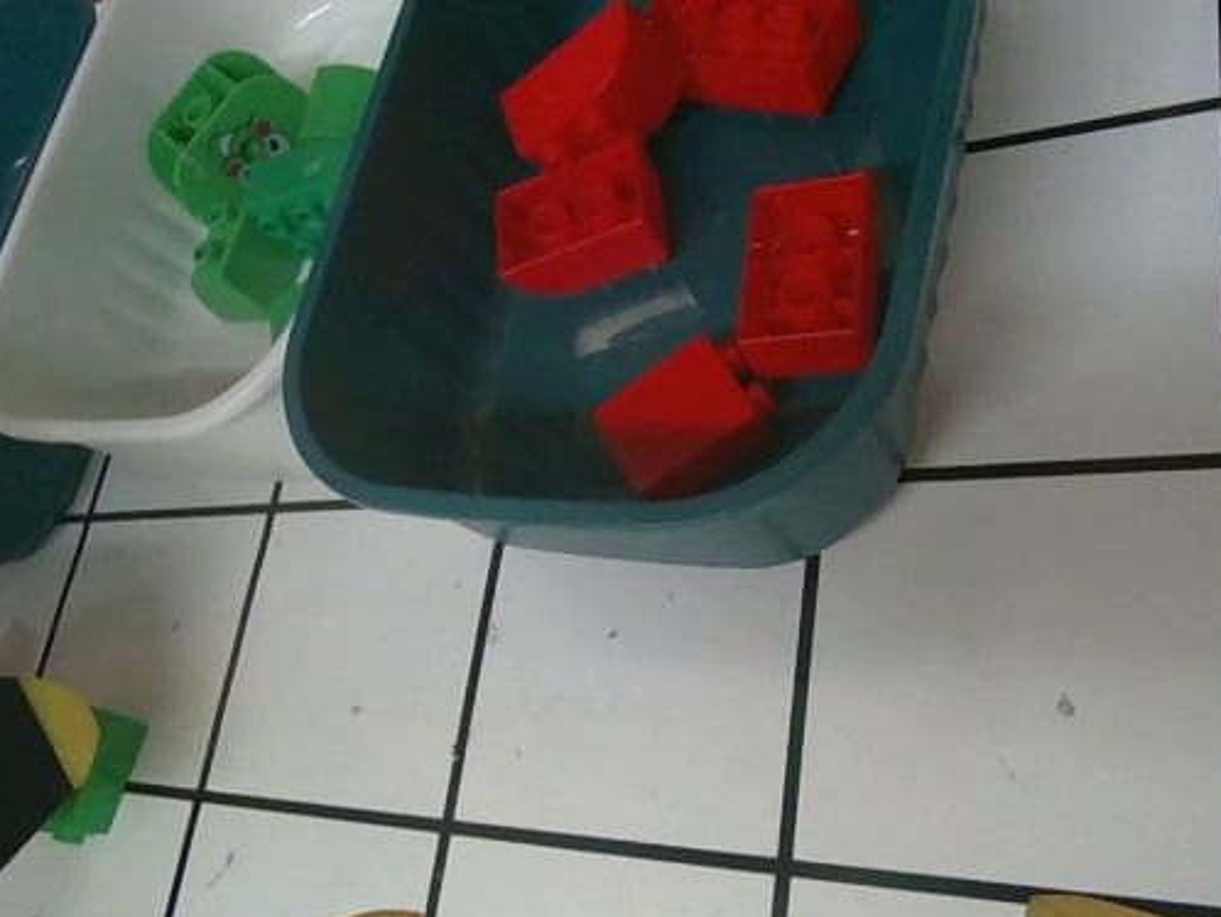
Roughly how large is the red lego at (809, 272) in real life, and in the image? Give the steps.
Physical span ~ 5.2 cm
Endpoints: (809, 182), (809, 373)
Span in pixels = 373 - 182 = 191 px
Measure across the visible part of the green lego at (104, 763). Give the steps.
Physical span ~ 4.3 cm
Endpoints: (71, 841), (124, 717)
Span in pixels = sqrt((124 - 71)**2 + (841 - 717)**2) = 135 px
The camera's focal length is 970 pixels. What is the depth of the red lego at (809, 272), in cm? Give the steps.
Distance from the camera = focal length * physical span / span in pixels = 970 * 5.2 / 191 = 26.4 cm
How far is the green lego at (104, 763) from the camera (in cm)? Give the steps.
Distance from the camera = focal length * physical span / span in pixels = 970 * 4.3 / 135 = 30.9 cm
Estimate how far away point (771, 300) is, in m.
0.26
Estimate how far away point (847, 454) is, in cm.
19.1
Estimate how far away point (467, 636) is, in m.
0.29
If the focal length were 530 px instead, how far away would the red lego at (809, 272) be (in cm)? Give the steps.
Distance from the camera = focal length * physical span / span in pixels = 530 * 5.2 / 191 = 14.4 cm
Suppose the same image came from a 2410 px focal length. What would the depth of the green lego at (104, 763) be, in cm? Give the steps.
Distance from the camera = focal length * physical span / span in pixels = 2410 * 4.3 / 135 = 76.8 cm
